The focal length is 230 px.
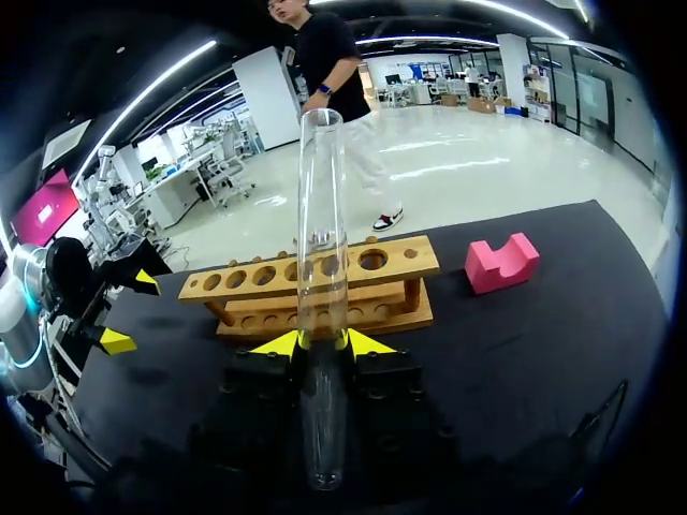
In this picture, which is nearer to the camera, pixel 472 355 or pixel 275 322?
pixel 472 355

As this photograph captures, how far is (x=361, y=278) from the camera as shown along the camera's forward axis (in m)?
0.15

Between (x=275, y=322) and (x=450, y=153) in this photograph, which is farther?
(x=450, y=153)

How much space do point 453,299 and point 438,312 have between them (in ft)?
0.08

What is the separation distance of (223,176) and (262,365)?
10.219 feet

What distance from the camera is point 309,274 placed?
10.2 cm

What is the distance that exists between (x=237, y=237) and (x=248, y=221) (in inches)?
10.43

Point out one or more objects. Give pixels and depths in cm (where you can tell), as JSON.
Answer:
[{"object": "wooden rack", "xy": [249, 293], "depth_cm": 17.2}, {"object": "pink block", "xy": [499, 262], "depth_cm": 19.1}, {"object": "test tube", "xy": [322, 215]}]

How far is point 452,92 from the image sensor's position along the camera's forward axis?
431.0cm

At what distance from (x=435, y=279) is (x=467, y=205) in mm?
1790

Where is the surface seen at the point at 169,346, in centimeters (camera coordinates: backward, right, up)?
(-24.8, -23.4, -14.0)

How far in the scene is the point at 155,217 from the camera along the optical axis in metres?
2.93

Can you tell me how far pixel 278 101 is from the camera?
3977mm

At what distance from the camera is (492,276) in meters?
0.18

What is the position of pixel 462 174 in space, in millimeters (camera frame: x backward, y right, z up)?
(-2016, 1403, 801)

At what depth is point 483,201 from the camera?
1.62 metres

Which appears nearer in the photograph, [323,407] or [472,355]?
[323,407]

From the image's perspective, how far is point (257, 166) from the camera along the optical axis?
395.0cm
